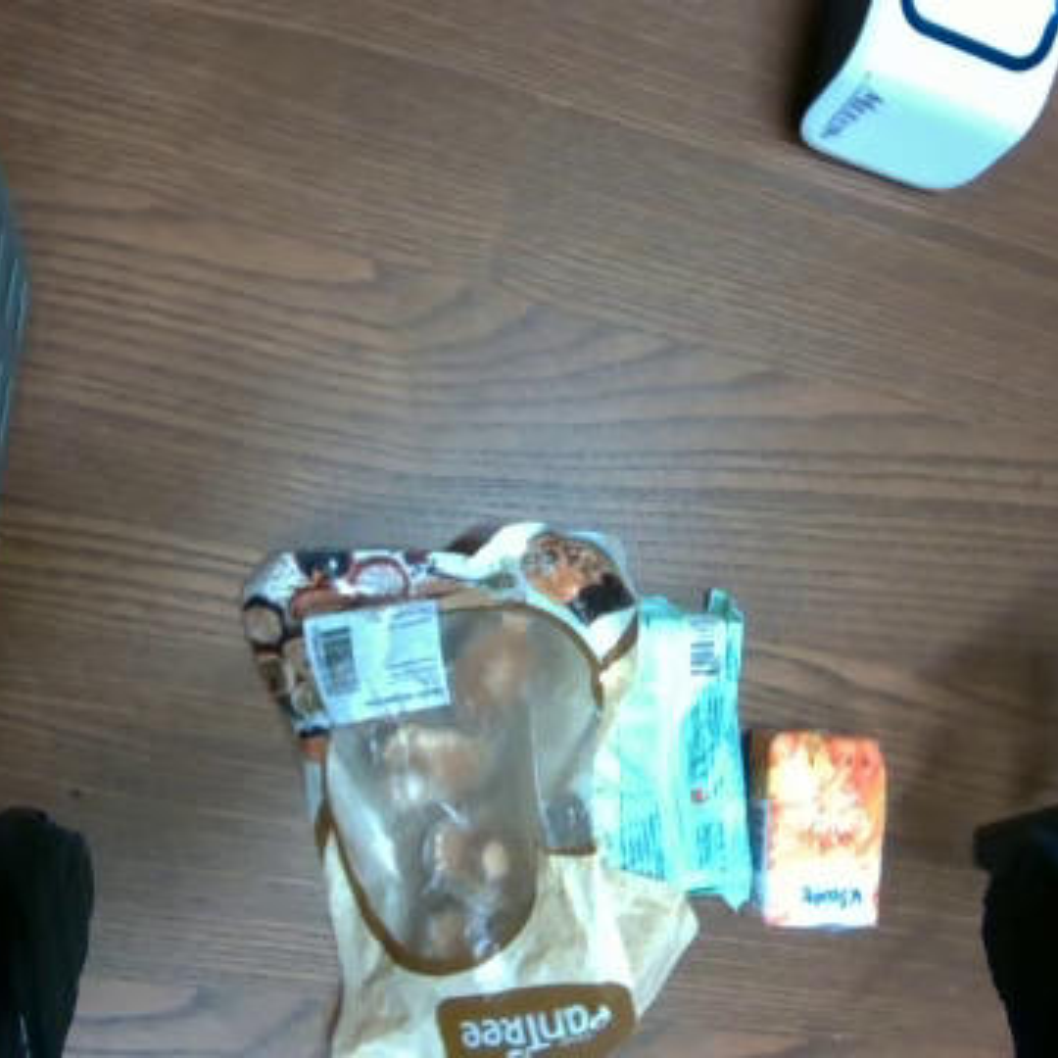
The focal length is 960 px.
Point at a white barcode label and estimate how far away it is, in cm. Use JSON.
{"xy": [371, 648], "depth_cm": 34.1}
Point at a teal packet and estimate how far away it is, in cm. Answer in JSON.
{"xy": [665, 774], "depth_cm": 37.4}
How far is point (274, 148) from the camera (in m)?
0.376
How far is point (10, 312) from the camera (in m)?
0.306
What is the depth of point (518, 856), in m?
0.374
